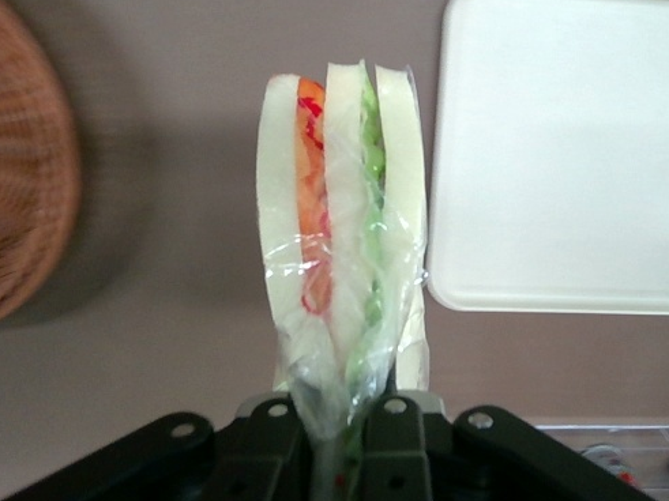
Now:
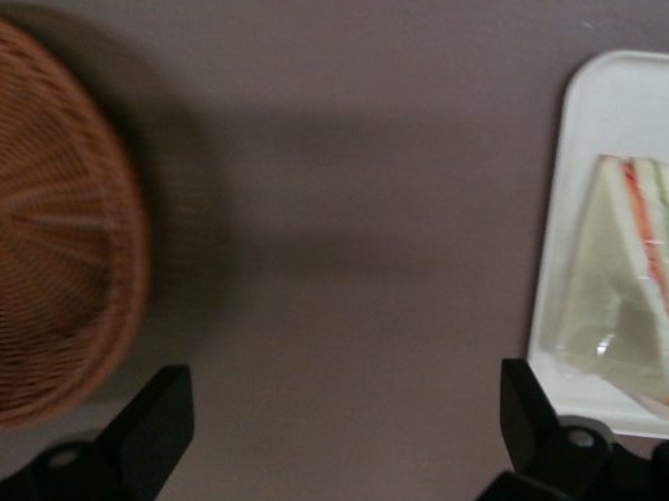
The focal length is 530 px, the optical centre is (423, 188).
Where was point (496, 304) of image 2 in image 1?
hidden
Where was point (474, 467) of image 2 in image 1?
hidden
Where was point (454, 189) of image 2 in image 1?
hidden
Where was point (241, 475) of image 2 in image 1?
[177, 383]
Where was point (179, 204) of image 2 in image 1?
[103, 127]
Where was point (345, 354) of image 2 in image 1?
hidden
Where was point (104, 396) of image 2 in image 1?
[35, 319]
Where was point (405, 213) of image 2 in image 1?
hidden
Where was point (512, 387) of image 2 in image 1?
on the gripper
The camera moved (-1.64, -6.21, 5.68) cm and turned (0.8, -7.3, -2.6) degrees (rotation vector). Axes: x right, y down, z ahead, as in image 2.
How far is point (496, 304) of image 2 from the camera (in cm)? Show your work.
Same point in image 1: hidden, so can't triangulate
Depth by eye ≈ 37.4 cm
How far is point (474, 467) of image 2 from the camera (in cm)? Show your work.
Same point in image 1: hidden, so can't triangulate
Depth by eye ≈ 40.5 cm
